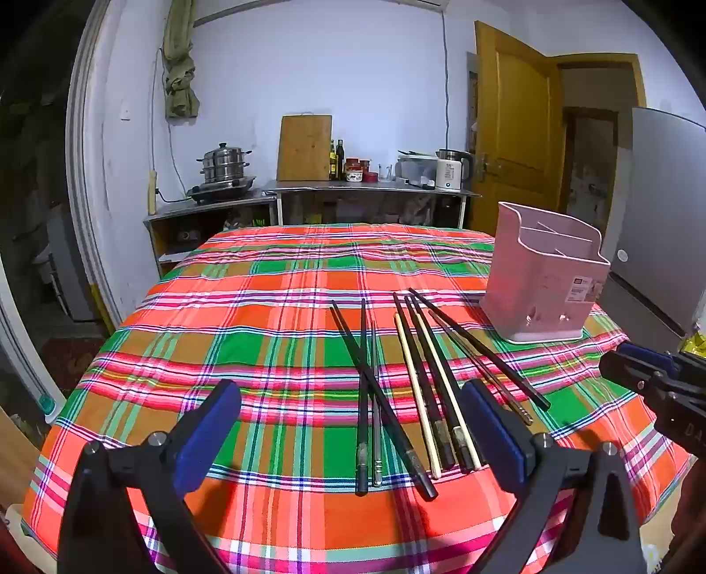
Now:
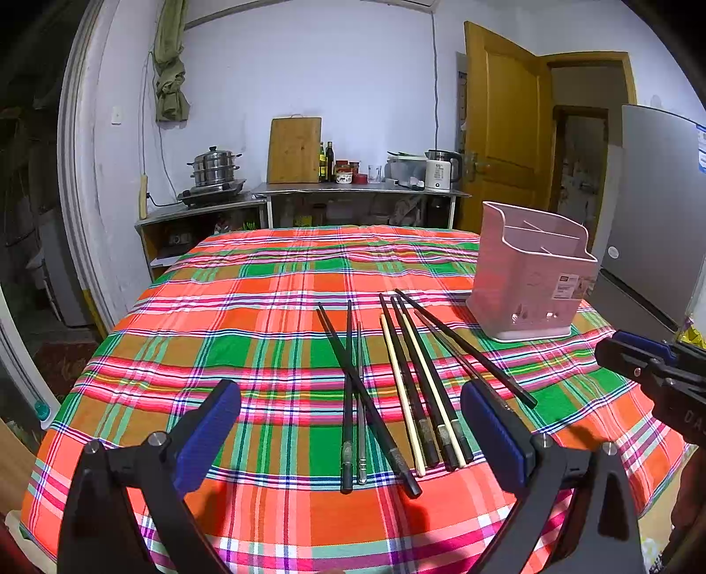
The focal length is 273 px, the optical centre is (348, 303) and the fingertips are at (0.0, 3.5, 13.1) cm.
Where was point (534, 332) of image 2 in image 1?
[547, 334]
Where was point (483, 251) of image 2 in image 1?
[498, 252]
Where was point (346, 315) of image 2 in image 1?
[360, 313]
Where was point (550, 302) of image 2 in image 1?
[563, 305]
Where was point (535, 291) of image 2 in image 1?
[549, 293]
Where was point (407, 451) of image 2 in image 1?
[422, 453]
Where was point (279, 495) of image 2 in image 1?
[292, 497]
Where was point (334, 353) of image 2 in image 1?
[348, 352]
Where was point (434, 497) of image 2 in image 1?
[450, 499]
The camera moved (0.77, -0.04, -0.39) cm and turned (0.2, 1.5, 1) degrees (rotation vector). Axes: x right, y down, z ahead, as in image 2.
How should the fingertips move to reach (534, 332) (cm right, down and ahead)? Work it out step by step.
Same point in image 1: (547, 334)
Lens distortion: too large to triangulate
Depth ≈ 27.2 cm
Right of the camera ≈ 22.4 cm
Down from the camera ≈ 3.5 cm
Offset = (right, down, depth) - fingertips = (22.4, 3.5, 27.2) - (0.0, 3.5, 13.1) = (22.4, 0.0, 14.1) cm
Between the fingers? no
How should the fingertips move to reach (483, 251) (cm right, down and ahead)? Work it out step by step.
Same point in image 1: (498, 252)
Lens distortion: too large to triangulate
Depth ≈ 29.6 cm
Right of the camera ≈ 16.3 cm
Down from the camera ≈ -6.3 cm
Offset = (right, down, depth) - fingertips = (16.3, -6.3, 29.6) - (0.0, 3.5, 13.1) = (16.3, -9.8, 16.5) cm
Between the fingers? no
